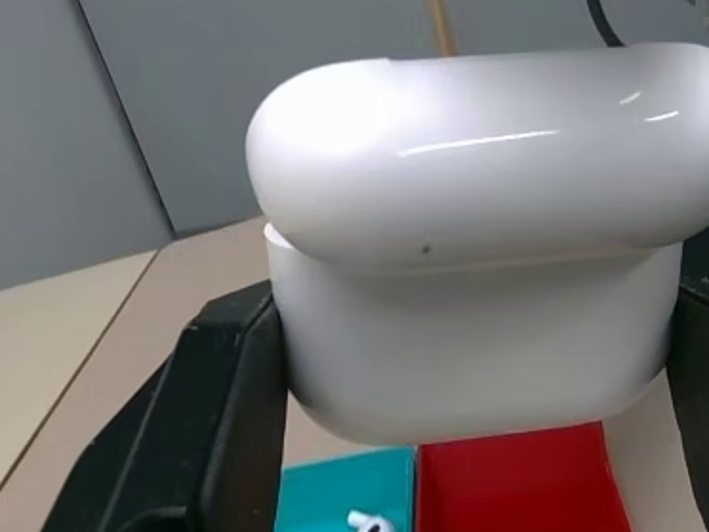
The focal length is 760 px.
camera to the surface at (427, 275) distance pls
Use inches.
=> approx. 3.2 in
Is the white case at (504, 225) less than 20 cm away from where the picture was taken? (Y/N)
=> Y
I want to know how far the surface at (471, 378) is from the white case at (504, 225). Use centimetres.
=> approx. 2.5 cm
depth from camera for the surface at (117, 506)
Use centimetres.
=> approx. 6.2 cm
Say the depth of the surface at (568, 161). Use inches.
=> approx. 2.8 in
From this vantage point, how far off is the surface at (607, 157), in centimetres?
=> approx. 7.0 cm
